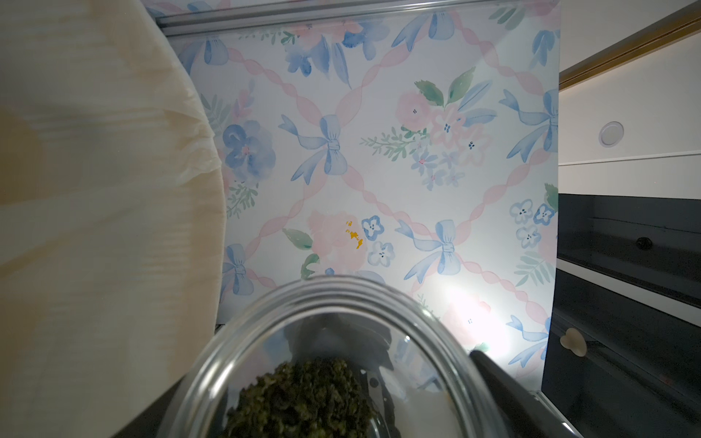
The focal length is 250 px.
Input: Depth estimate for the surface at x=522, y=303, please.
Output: 67.0 cm
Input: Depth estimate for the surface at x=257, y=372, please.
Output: 8.7 cm
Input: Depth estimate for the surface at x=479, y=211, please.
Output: 63.8 cm
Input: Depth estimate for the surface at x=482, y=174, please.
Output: 62.7 cm
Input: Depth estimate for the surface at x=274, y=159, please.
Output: 62.9 cm
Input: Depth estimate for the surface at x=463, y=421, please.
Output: 7.5 cm
